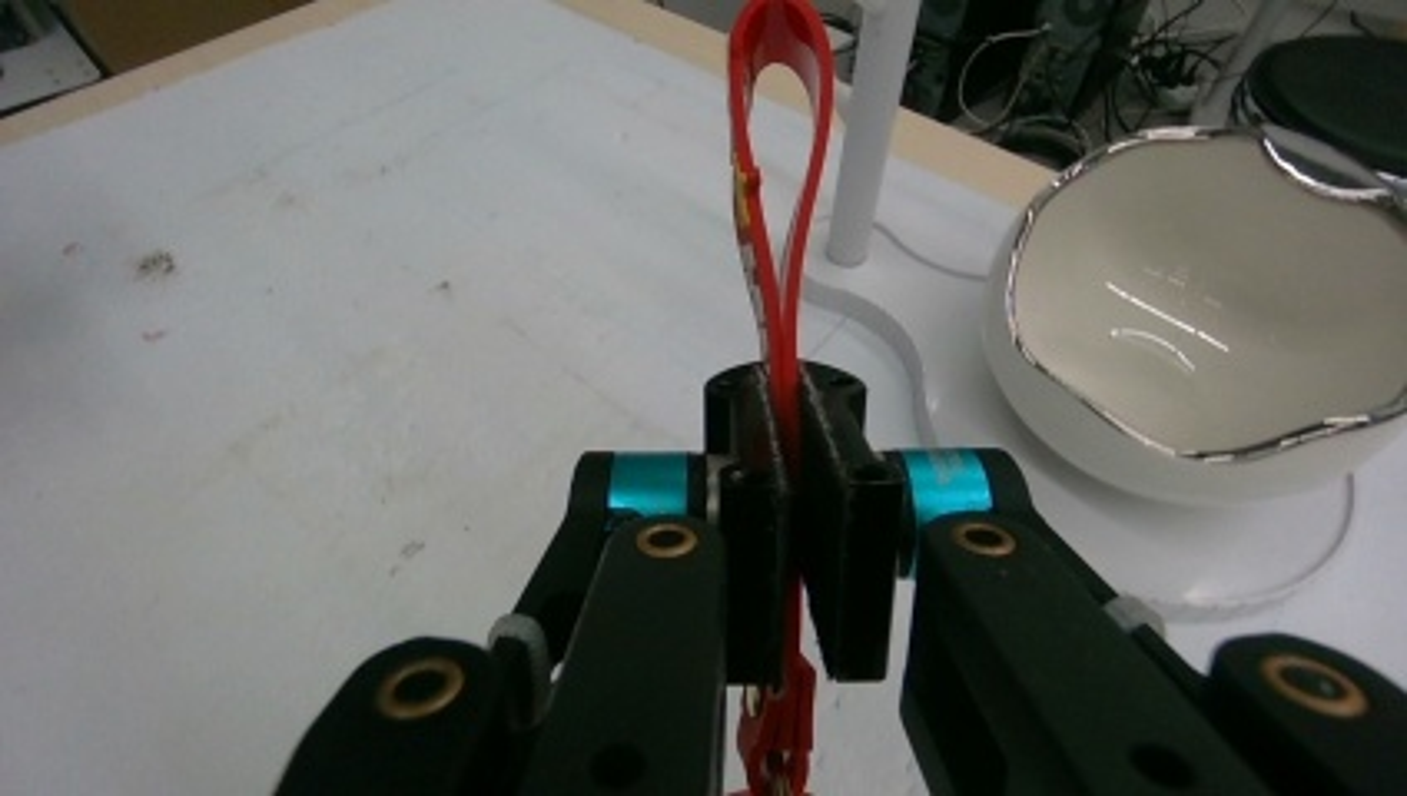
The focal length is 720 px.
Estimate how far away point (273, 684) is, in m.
0.24
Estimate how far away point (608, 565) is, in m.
0.07
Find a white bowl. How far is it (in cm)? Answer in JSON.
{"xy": [1192, 336], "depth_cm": 29.0}
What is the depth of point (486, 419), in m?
0.31
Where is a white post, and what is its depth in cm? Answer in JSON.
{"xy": [887, 91], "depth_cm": 28.1}
